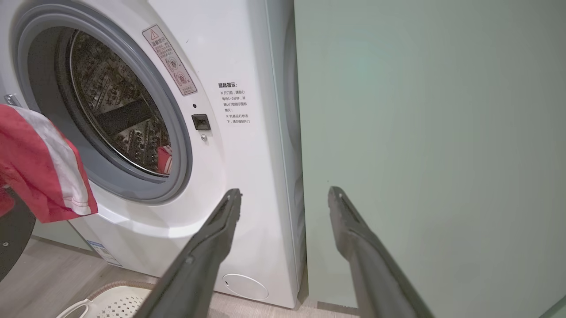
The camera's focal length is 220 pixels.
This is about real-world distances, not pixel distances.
Q: How far is the spot at (59, 266) from the spot at (312, 224)?
A: 0.959 m
Q: Which is closest to the camera between the spot at (68, 187) and the spot at (342, 203)?
A: the spot at (342, 203)
Q: Okay, the spot at (380, 98) versus the spot at (312, 224): which one's closer to the camera?
A: the spot at (380, 98)
Q: So which is further, the spot at (390, 114) or the spot at (120, 74)?
A: the spot at (120, 74)
Q: What's the camera's distance to the spot at (59, 266)?
A: 0.723 m
